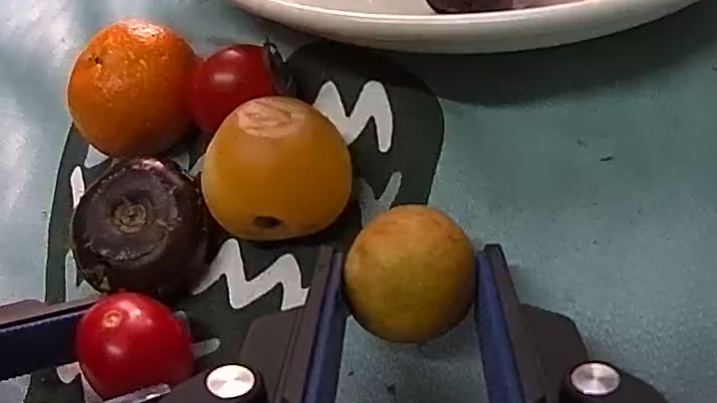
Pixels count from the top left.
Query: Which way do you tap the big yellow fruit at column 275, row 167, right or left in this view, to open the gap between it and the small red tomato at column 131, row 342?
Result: right
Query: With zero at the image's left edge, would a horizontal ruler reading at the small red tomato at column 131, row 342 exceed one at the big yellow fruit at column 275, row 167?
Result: no
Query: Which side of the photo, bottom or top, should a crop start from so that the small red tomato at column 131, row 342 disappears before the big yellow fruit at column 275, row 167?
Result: bottom
